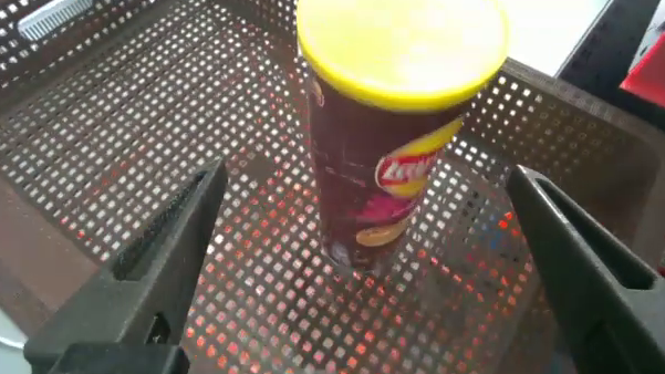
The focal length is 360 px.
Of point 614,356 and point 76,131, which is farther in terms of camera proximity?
point 76,131

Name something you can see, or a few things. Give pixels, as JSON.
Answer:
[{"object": "can", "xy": [387, 158]}]

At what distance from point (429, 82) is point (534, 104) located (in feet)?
0.76

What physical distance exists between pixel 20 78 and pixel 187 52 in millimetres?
154

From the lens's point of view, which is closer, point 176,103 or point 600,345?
point 600,345

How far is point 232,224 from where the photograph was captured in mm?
301

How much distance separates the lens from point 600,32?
1.140 ft

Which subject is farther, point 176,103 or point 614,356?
point 176,103

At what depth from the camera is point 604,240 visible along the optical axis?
0.287 feet

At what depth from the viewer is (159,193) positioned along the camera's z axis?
1.025ft

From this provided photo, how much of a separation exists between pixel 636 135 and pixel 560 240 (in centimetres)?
24.2

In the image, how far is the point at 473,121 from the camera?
0.33 meters

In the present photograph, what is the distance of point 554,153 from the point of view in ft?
0.99

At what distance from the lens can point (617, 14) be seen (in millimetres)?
337

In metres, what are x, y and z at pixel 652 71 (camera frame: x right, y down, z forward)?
(0.233, -0.084, 0.259)

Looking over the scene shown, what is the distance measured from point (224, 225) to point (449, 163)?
0.667 feet

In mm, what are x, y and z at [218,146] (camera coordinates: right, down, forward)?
(-104, -37, 335)

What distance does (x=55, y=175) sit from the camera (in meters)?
0.32
